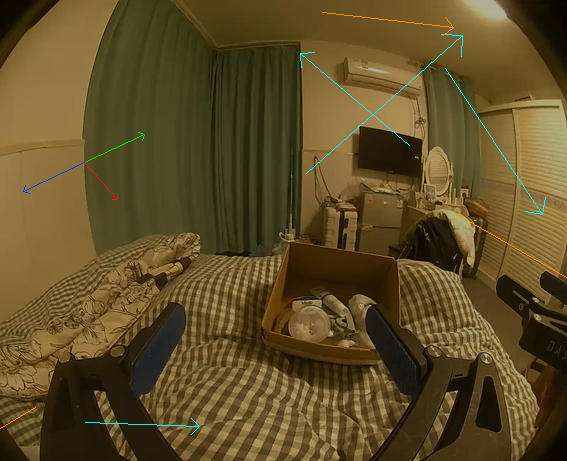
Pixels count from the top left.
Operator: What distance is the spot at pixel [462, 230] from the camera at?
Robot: 916 millimetres
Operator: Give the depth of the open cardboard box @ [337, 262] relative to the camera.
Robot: 452 millimetres
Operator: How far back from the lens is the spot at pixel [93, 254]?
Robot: 714 millimetres
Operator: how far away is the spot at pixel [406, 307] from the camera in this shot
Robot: 398 millimetres
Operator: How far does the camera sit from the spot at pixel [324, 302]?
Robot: 411 millimetres
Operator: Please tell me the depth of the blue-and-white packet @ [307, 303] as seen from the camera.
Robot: 384 millimetres
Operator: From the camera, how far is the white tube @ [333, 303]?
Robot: 391 millimetres
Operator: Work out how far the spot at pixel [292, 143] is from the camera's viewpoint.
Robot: 2058 millimetres
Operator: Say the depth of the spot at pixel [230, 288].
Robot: 451 millimetres
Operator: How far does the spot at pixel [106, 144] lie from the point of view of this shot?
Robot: 742 millimetres
